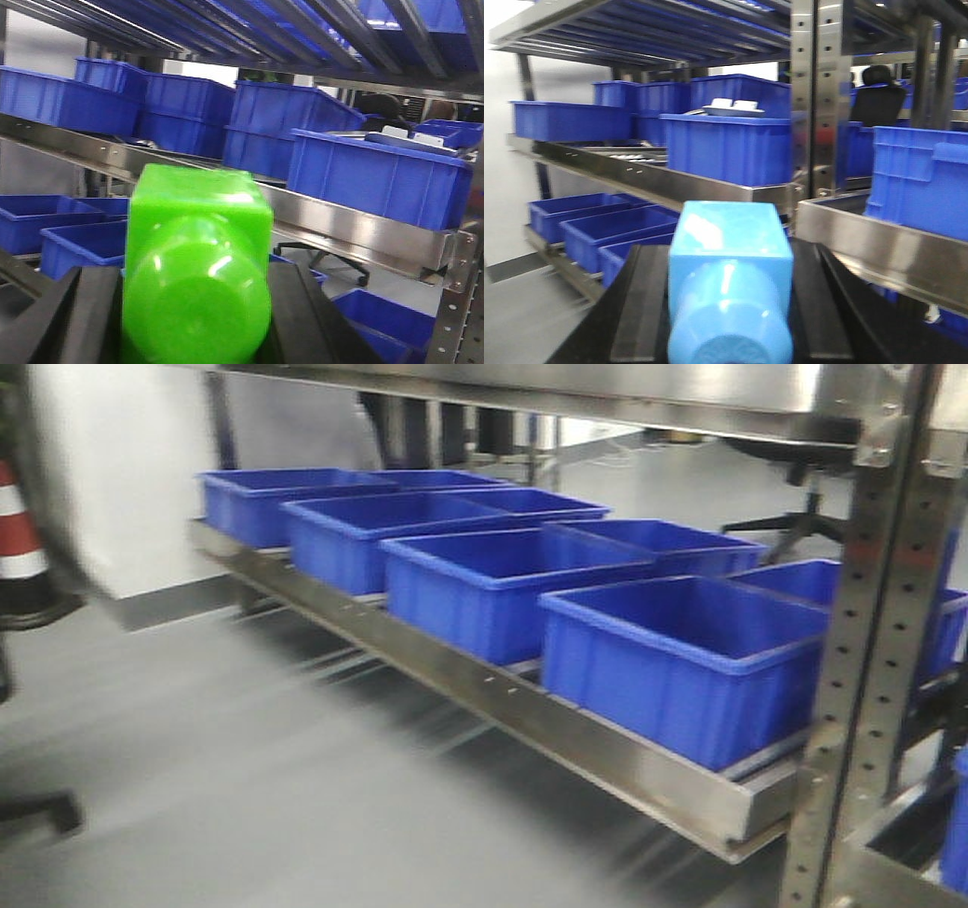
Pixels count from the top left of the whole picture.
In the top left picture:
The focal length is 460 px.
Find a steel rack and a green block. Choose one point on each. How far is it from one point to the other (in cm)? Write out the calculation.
Steel rack: at (358, 227), depth ≈ 101.2 cm
Green block: at (195, 260), depth ≈ 8.7 cm
Gap in the image plane ≈ 40.6 cm
Depth gap = 101.2 - 8.7 = 92.5 cm
Total distance = √(gap in the image plane² + depth gap²) = √(40.6² + 92.5²) = 101.0 cm
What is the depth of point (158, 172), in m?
0.128
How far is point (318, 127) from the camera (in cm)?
164.3
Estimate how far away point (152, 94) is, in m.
2.000
